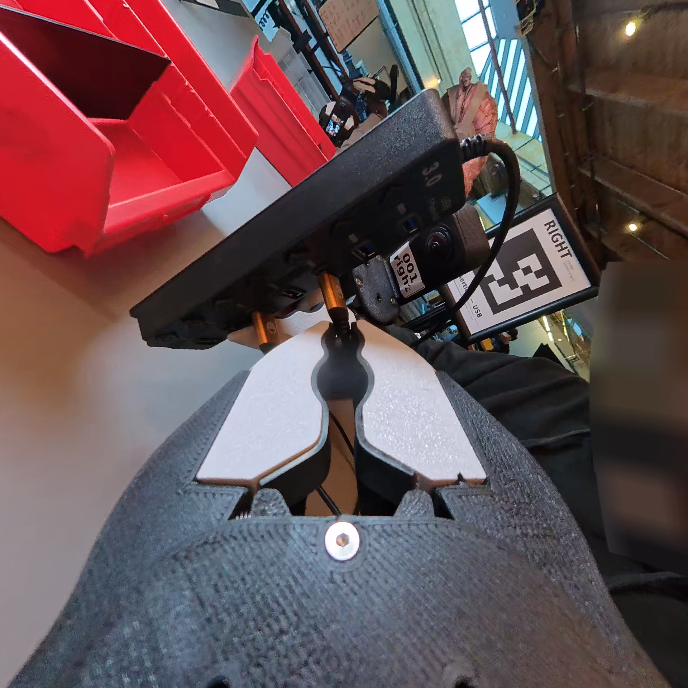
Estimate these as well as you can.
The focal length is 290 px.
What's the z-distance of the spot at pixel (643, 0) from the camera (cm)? 274.3cm, roughly.
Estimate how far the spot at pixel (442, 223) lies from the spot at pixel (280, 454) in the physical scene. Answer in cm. That's roughly 18.2cm.
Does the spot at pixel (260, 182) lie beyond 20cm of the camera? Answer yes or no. Yes
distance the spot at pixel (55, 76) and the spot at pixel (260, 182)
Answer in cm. Looks like 32.9cm.
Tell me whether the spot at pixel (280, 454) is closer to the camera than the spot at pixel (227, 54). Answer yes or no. Yes
